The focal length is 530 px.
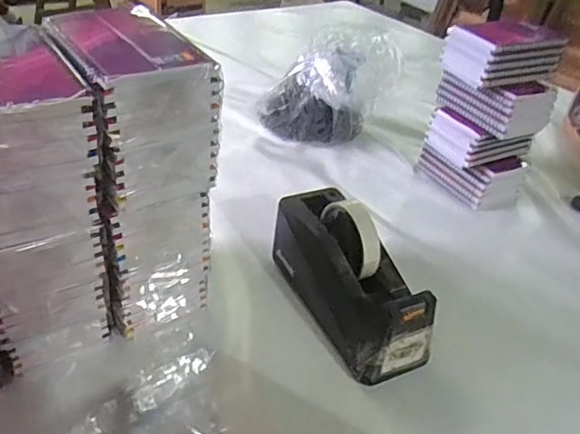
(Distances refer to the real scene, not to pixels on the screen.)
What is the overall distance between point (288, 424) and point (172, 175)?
0.783 feet

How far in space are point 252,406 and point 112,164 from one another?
0.25m

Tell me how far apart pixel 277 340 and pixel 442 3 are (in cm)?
224.2

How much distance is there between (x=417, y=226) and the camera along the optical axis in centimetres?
71.5

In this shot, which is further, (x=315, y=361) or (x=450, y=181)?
(x=450, y=181)

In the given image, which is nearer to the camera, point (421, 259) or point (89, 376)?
point (89, 376)

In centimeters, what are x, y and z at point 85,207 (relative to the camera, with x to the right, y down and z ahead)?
(-15.1, -0.7, 38.4)

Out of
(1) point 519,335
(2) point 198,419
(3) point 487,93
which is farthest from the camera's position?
(3) point 487,93

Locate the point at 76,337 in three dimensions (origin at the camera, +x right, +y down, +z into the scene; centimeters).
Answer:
(-20.1, 11.3, 49.3)

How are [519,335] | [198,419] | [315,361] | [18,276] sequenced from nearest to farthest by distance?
1. [18,276]
2. [198,419]
3. [315,361]
4. [519,335]

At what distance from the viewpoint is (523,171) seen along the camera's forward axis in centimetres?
79.8

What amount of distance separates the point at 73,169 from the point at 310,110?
523 millimetres

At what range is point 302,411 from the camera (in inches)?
19.13

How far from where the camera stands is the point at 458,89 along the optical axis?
736 millimetres

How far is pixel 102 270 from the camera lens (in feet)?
1.41

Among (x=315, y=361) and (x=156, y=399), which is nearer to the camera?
(x=156, y=399)

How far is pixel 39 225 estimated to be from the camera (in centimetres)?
37.1

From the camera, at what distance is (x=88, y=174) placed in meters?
0.36

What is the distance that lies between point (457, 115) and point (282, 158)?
0.26m

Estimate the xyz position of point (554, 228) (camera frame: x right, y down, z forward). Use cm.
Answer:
(35.1, 1.5, 72.7)

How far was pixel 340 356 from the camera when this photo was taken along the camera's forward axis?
1.749ft

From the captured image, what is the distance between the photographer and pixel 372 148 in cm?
88.1

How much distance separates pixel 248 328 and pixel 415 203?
32.8 centimetres
